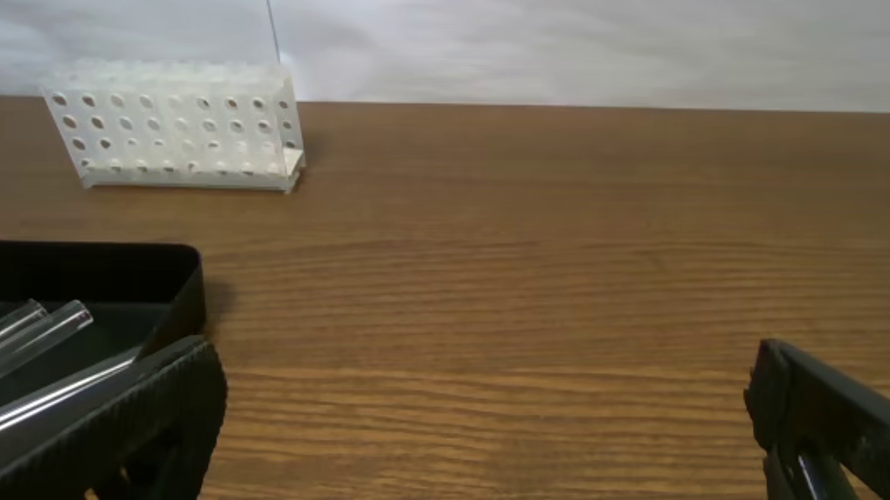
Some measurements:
<question>How far forward must the end effector still travel before its fingertips come level with the test tube seen at 44,334?</question>
<answer>13.4cm</answer>
<question>Distance from the jaw tips to the white rack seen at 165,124 along the approach axis?</question>
<answer>31.1cm</answer>
<question>Check: the test tube seen at 44,334 lies to the left of the end effector? Reply YES or NO.</question>
<answer>YES</answer>
<question>How far does the white rack sit to either side of the jaws?</question>
<answer>left 27.6cm</answer>
